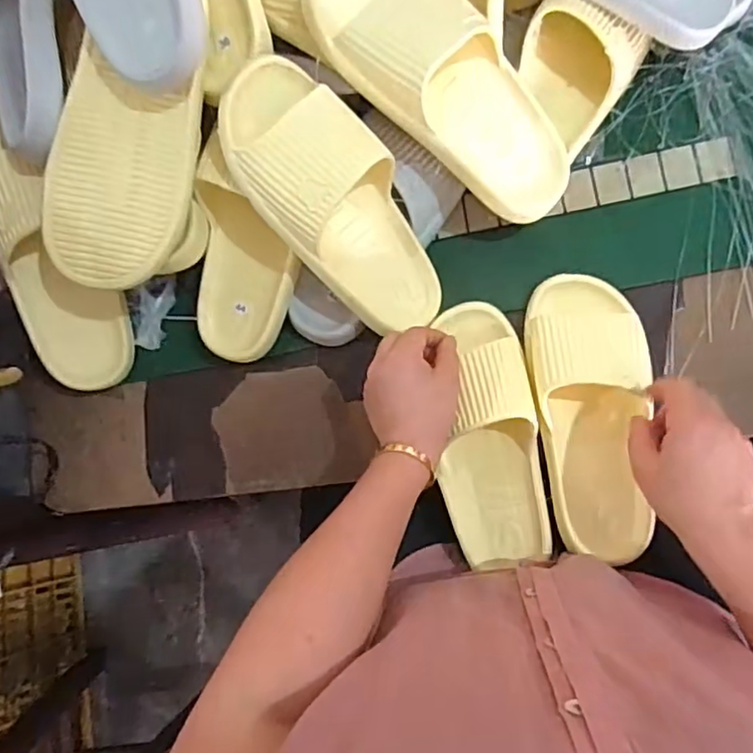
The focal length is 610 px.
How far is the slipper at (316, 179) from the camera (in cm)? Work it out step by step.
Edge pixels: (232, 82), (438, 312)
Actual size across the line of sight: about 25.4 cm
Size in pixels = sqrt((438 - 232)^2 + (312 - 82)^2) = 309 px
Distance from the camera = focal length * actual size / size in pixels = 610 * 25.4 / 309 = 50.1 cm
